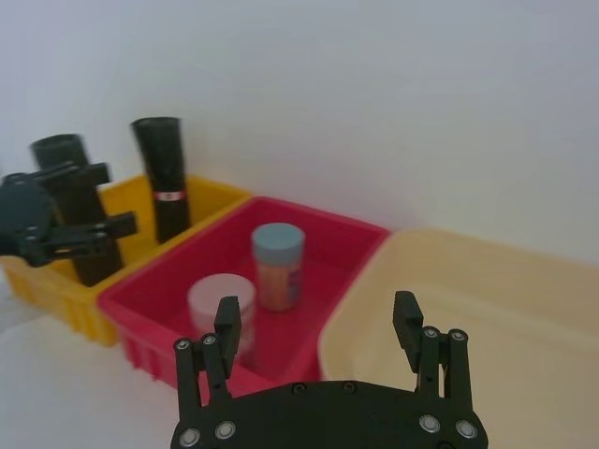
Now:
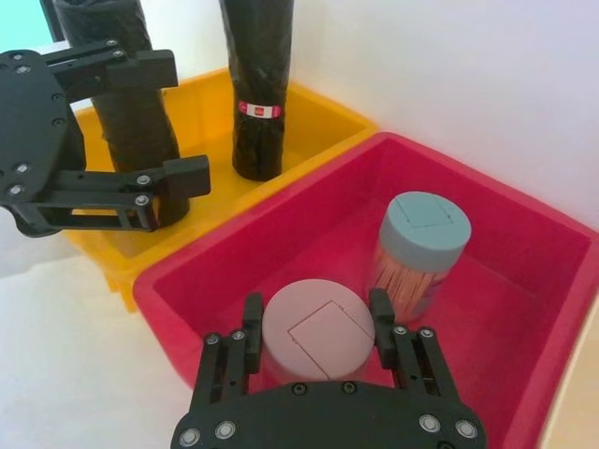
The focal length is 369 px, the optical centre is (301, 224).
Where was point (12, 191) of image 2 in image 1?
[27, 238]
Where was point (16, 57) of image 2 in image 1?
[13, 177]
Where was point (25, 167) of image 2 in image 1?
[33, 227]
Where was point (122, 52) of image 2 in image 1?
[76, 167]
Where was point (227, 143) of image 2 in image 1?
[149, 226]
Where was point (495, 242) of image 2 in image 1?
[336, 250]
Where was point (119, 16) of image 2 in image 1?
[69, 149]
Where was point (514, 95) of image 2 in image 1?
[323, 161]
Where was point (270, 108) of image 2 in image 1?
[176, 193]
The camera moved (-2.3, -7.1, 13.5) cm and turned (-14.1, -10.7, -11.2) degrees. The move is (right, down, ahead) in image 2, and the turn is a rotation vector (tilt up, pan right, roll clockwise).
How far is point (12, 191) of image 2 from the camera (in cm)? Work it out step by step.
Same point in image 1: (27, 238)
Lens distortion: small
Corrected for the turn = (27, 238) rotated by (14.1, 10.7, 11.2) degrees = (125, 106)
Disparity in x = 125 - 12 = 113 px
Pixels from centre = 125 - 301 = -176 px
Depth = (focal length * move right - pixels from centre * move ahead) / disparity = (369 * (-2.3) - (-176) * 13.5) / 113 = (-848.7 - (-2376)) / 113 = 1527.3 / 113 = 13.5 cm
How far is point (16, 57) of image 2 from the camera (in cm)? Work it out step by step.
Same point in image 1: (13, 177)
Lens distortion: small
Corrected for the turn = (13, 177) rotated by (14.1, 10.7, 11.2) degrees = (116, 43)
Disparity in x = 116 - 16 = 100 px
Pixels from centre = 116 - 301 = -185 px
Depth = (focal length * move right - pixels from centre * move ahead) / disparity = (369 * (-2.3) - (-185) * 13.5) / 100 = (-848.7 - (-2497.5)) / 100 = 1648.8 / 100 = 16.5 cm
